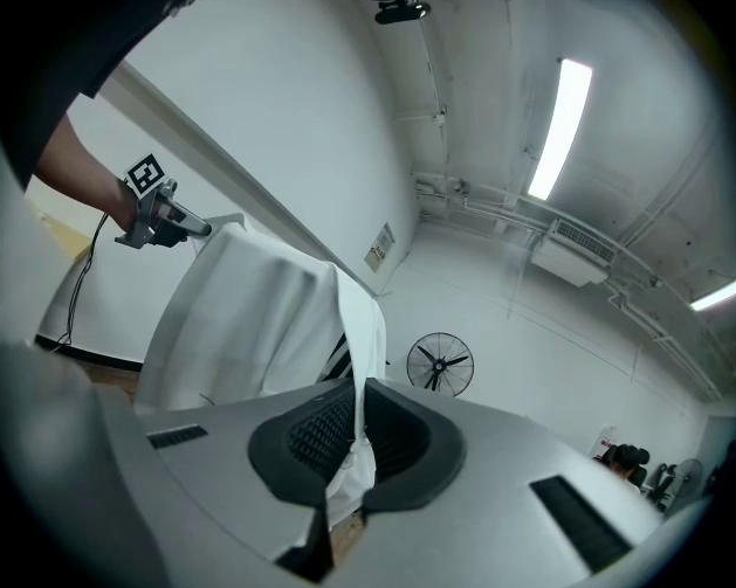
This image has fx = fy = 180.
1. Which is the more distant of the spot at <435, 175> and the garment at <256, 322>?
spot at <435, 175>
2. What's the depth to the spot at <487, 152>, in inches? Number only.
58.0
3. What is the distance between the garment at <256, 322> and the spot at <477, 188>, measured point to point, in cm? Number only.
270.8
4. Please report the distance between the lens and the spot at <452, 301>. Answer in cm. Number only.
238.1
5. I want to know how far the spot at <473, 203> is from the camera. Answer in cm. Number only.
205.0
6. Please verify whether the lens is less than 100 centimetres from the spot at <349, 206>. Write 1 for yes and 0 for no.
0
